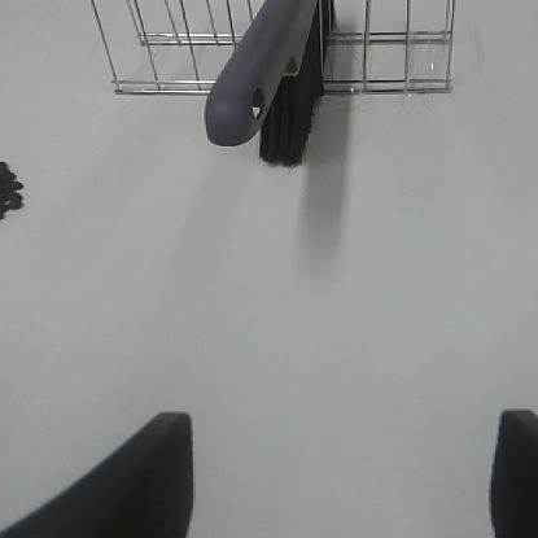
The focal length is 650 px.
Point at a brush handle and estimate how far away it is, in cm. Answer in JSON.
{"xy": [270, 51], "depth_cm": 37.4}
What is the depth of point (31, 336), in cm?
42.2
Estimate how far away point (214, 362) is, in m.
0.406
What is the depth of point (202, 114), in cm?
56.6
